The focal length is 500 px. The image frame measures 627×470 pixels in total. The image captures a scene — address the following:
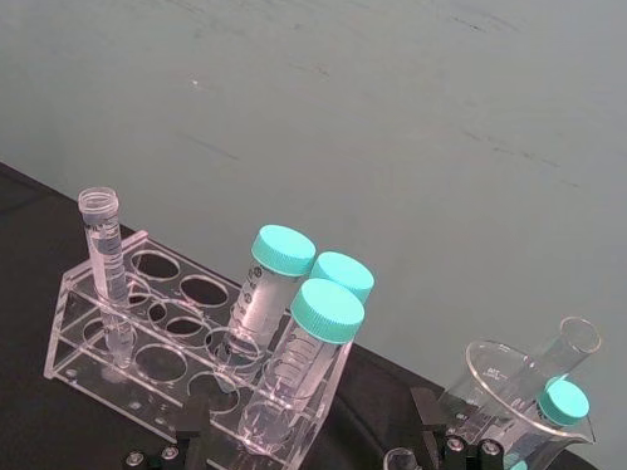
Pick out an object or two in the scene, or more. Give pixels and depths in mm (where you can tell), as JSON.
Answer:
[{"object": "test tube", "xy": [103, 246], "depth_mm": 243}, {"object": "clear rack", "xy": [76, 353]}]

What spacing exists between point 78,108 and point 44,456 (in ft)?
2.34

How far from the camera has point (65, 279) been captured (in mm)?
252

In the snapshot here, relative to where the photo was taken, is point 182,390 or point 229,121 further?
point 229,121

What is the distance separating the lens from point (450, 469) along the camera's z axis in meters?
0.13

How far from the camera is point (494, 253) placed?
0.74 m

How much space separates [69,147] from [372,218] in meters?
0.54

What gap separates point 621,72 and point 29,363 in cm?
70.0

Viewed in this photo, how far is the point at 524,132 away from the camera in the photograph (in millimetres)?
672

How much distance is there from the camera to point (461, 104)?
2.227 ft

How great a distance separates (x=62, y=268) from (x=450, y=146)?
53.0cm

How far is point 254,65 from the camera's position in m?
0.73

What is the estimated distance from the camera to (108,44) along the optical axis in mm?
770

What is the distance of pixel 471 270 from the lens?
75.9cm

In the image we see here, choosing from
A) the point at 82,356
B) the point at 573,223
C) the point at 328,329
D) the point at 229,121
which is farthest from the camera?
the point at 229,121

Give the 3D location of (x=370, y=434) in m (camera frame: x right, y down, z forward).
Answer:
(0.037, 0.131, 0.327)

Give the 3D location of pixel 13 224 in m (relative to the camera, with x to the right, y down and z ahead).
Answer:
(-0.246, -0.009, 0.391)

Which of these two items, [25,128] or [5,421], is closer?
[5,421]
